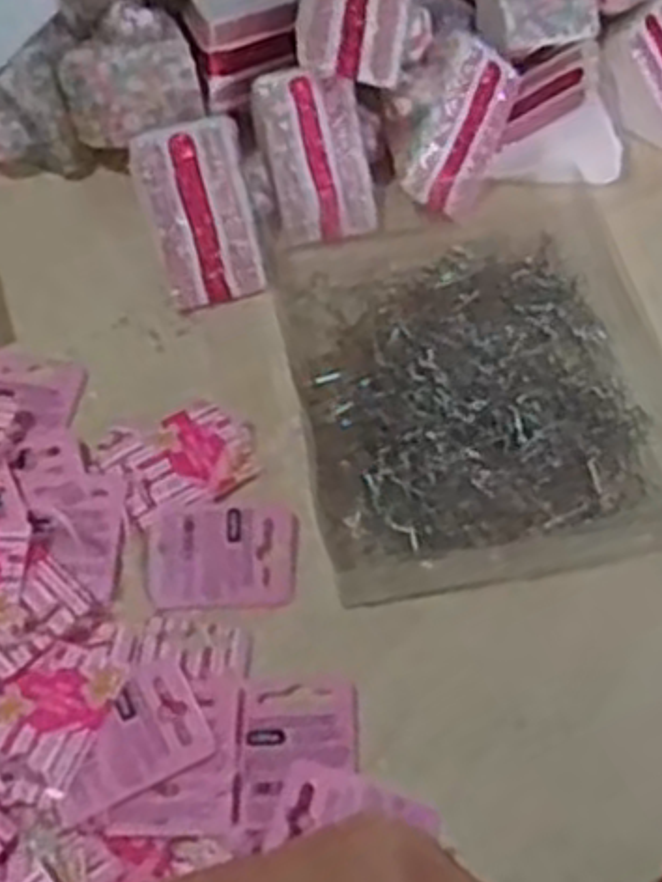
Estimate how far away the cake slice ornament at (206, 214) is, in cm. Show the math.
Opposite edges: (178, 124), (225, 304)
Real size ≈ 9.5 cm
Size in the image = √((225 − 178)² + (304 − 124)²) = 186 px
Focal length ≈ 1250 px
Depth = focal length × real size / size in the image = 1250 × 9.5 / 186 = 63.8 cm
